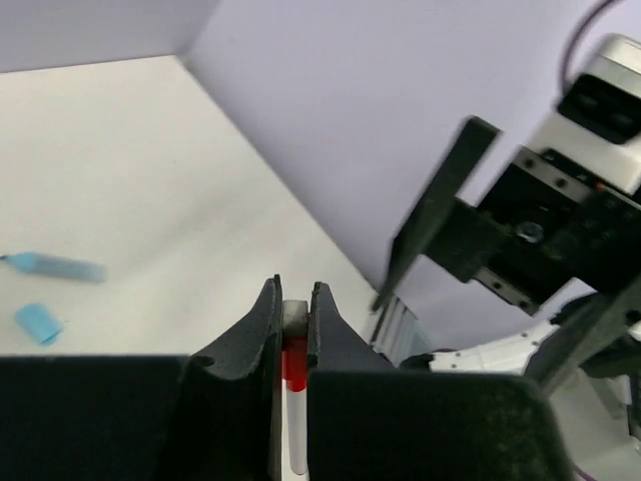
Give me the depth of the point at (61, 331). Give it in centimetres.
42.1

Say the depth of the point at (278, 250). Give it in centimetres.
73.8

whether the point at (375, 178) is farther from the viewer than the point at (225, 318)
(yes/no)
Yes

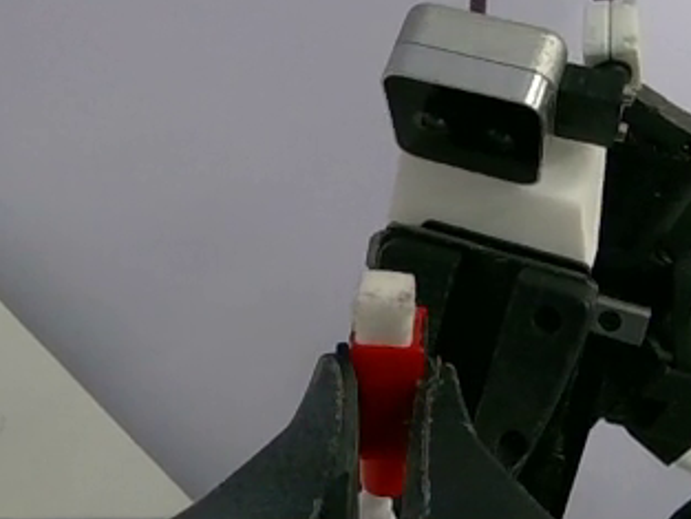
Give me the depth of the point at (133, 250). Give it in centimetres.
86.4

Say the depth of the point at (327, 135). Give it in centimetres.
81.7

